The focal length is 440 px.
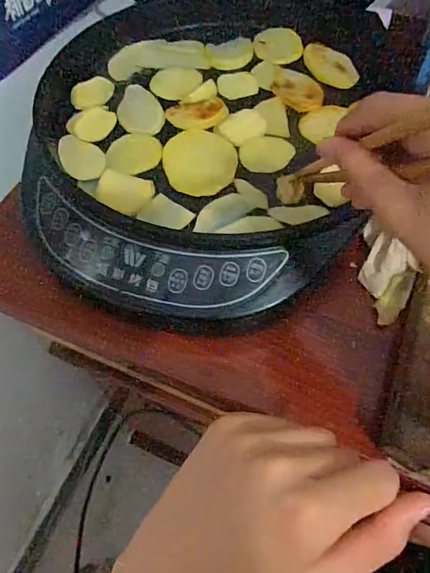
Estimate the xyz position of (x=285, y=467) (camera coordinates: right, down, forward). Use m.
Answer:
(0.027, 0.071, 0.172)

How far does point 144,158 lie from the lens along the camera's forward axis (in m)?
0.37

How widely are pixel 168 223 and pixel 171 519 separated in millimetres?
207

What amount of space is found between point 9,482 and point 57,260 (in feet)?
2.01

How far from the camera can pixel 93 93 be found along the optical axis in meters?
0.42

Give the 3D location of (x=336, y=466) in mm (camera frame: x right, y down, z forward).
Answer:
(49, 73, 179)

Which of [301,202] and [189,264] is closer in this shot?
[189,264]

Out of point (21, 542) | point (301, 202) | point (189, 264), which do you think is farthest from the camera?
point (21, 542)

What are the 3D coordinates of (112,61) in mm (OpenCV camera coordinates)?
(-101, -223, 437)

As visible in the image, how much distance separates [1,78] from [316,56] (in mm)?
311

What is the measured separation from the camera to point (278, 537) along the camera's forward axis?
16.2 cm

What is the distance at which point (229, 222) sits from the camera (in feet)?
1.12

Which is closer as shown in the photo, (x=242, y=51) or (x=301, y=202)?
(x=301, y=202)

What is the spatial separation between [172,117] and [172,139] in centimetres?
2.7

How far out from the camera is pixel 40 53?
446 millimetres

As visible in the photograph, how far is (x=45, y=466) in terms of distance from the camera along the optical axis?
860 millimetres

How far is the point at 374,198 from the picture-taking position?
0.20 metres

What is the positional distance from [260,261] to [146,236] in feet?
0.28

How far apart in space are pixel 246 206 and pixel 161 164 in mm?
82

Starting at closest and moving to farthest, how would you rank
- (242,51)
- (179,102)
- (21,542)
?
(179,102)
(242,51)
(21,542)

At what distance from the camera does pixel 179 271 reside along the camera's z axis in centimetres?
30.9

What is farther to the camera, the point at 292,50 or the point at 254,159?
the point at 292,50

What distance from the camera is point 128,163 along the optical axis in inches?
14.54
